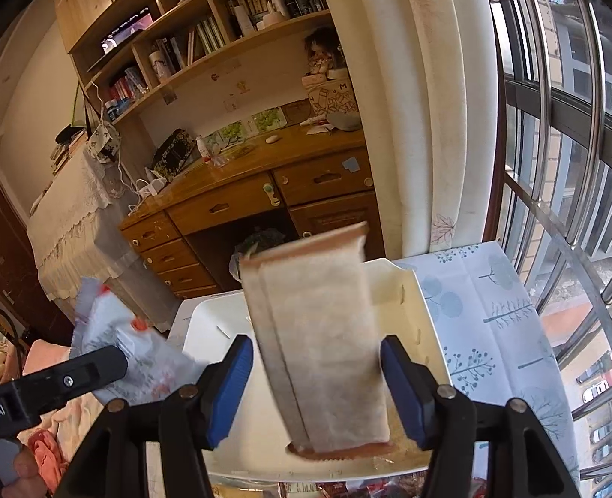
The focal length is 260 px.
When pixel 256,316 and pixel 476,216 are compared by distance to the camera, the closer is pixel 256,316.
Seen from the camera, pixel 514,220 lies at a depth of 47.6 cm.
Relative to the camera, pixel 401,54 sits at a depth of 20.3 cm.
Along the camera's viewing axis, pixel 119,291 is 118.8 cm out.
Ranking pixel 202,86 and pixel 398,82 by depth, the farther comes out as pixel 202,86.
